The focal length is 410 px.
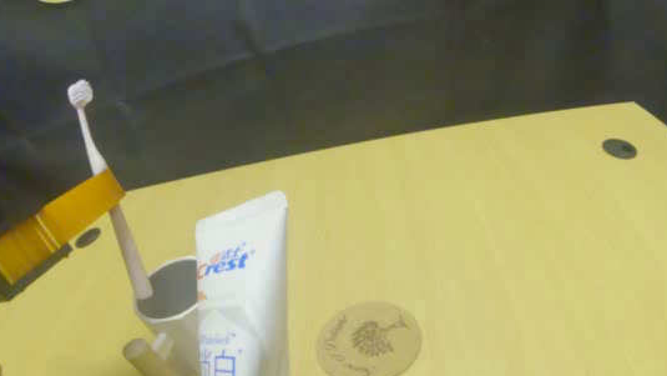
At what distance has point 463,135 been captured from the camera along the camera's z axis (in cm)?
66.7

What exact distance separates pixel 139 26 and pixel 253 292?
2.518 feet

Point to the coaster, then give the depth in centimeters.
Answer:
(369, 342), 34.1 centimeters

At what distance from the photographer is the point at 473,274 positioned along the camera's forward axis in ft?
1.29

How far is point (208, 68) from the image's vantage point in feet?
2.35

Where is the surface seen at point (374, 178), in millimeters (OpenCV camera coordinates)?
(63, -17, 606)

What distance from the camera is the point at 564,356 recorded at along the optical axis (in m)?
0.28

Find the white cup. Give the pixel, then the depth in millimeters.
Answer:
(171, 297), 341 millimeters

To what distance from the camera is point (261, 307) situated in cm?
11.8

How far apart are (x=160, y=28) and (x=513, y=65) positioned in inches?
26.16

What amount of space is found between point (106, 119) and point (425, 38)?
0.69m

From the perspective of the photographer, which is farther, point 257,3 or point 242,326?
point 257,3

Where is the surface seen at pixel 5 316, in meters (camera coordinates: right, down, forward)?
(-0.521, 0.232, 0.455)

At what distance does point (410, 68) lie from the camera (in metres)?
0.68

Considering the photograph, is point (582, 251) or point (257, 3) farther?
point (257, 3)

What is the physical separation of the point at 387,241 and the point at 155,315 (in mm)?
276

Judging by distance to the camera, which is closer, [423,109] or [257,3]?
[257,3]

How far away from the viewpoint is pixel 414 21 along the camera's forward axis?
63.3 centimetres

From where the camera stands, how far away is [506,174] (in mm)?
539
